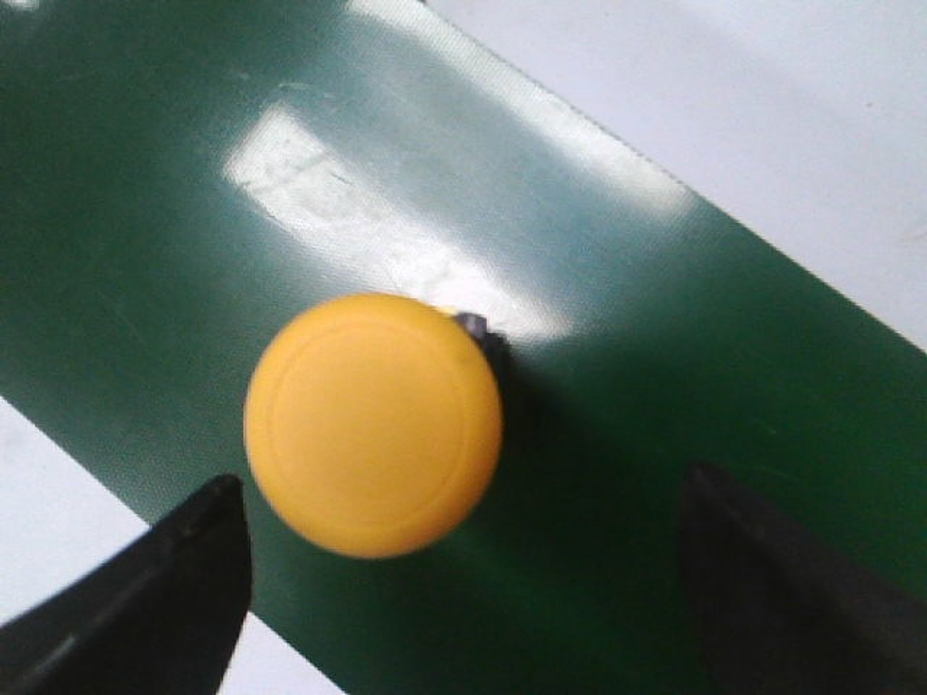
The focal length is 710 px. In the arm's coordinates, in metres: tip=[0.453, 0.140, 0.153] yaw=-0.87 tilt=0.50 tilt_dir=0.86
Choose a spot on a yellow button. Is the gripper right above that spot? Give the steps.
Yellow button: pixel (374, 423)
Spot straight below the gripper: (477, 526)
Error right in the image ≈ -0.014 m
Error up in the image ≈ 0.017 m
Image right, in the arm's axes = (cos(yaw), sin(yaw)) = (cos(-0.87), sin(-0.87)) = (0.645, -0.764)
Image up, in the arm's axes = (-sin(yaw), cos(yaw)) = (0.764, 0.645)
Move = error right × image right + error up × image up = -0.014 × (0.645, -0.764) + 0.017 × (0.764, 0.645) = (0.004, 0.022) m
Target = tip + move = (0.453, 0.140) + (0.004, 0.022) = (0.457, 0.162) m
Distance to move = √(0.004² + 0.022²) = 0.022 m
Lined up (within 0.02 m)? 0.022 ≥ 0.02, so no
